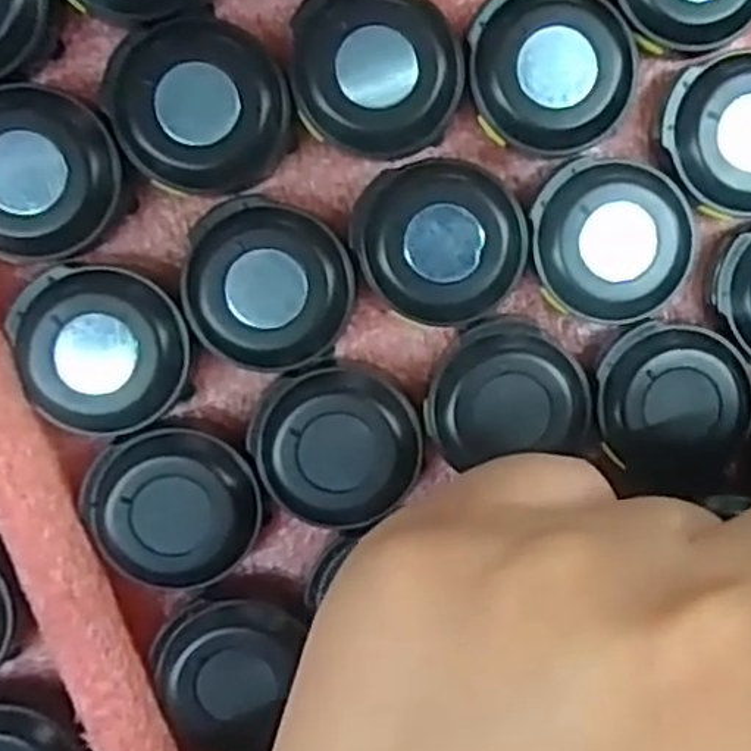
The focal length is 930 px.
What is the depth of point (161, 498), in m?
0.162
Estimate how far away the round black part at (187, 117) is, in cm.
15.9
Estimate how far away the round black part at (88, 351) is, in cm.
16.4
